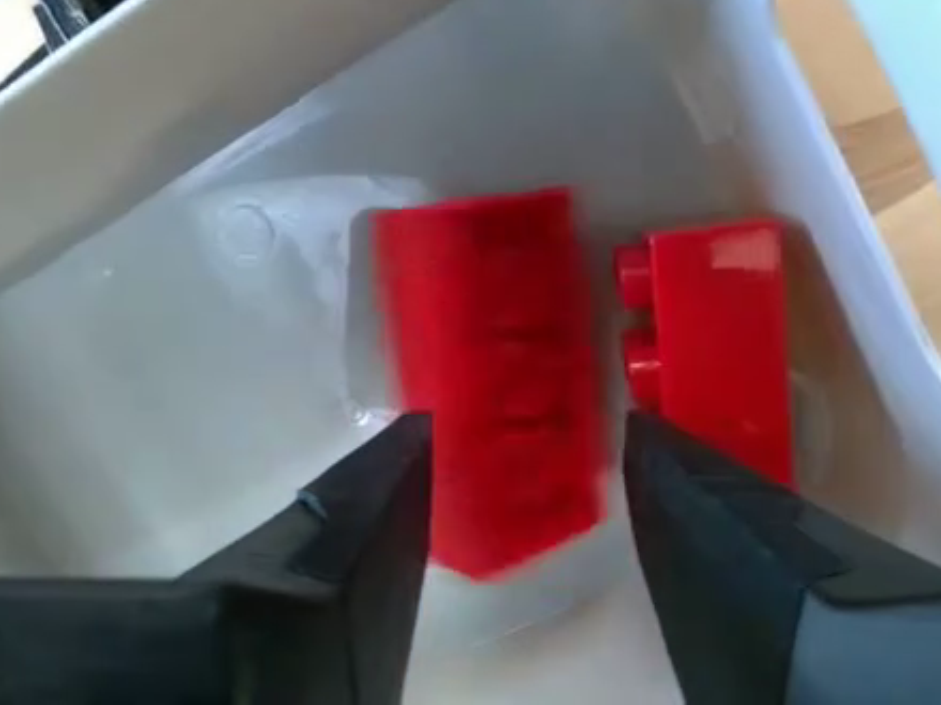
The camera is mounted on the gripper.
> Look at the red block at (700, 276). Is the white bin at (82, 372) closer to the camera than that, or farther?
Farther
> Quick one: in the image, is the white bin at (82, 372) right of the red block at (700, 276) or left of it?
Left
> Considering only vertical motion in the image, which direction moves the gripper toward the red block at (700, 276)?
Up
